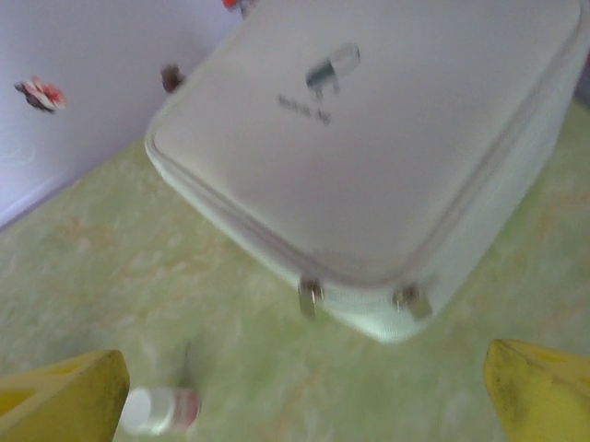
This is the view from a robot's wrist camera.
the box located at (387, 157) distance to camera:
18.9 cm
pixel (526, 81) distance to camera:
17.2 cm
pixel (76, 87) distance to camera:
41.0 cm
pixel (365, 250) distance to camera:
17.1 cm
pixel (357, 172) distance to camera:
19.4 cm
